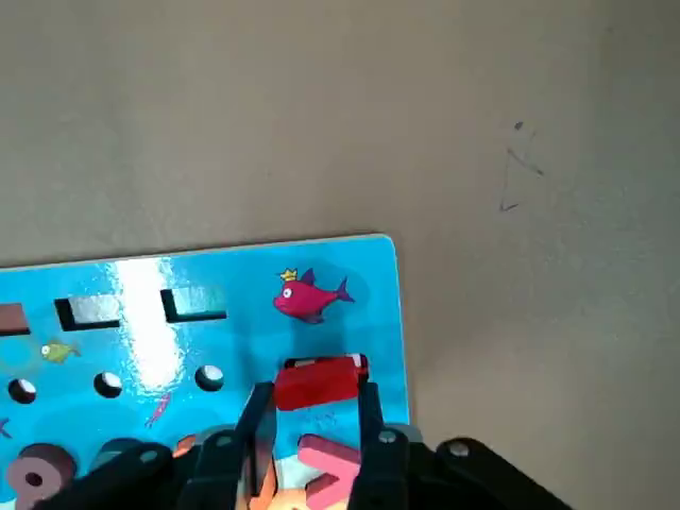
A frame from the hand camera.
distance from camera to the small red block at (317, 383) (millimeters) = 146
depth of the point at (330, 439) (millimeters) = 172
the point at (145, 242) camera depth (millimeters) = 160
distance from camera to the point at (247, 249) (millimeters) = 154
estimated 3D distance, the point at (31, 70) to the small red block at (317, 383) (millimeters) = 152
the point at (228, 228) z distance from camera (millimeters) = 157
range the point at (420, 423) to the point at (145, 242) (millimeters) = 135
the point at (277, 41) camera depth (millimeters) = 140
